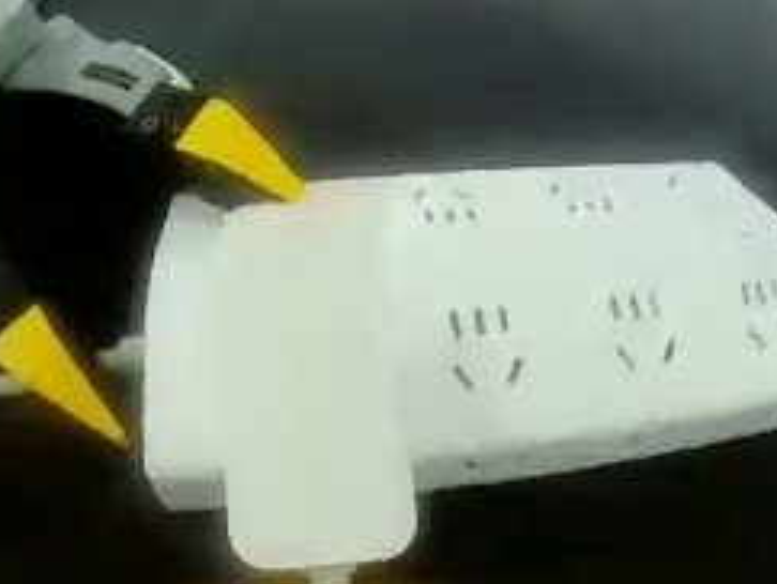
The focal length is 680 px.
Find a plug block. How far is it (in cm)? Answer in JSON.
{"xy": [306, 393], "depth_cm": 12.1}
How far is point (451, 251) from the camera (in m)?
0.185
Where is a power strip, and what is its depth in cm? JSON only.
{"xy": [605, 351], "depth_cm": 16.7}
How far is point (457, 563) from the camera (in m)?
0.161
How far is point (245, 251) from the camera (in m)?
0.163
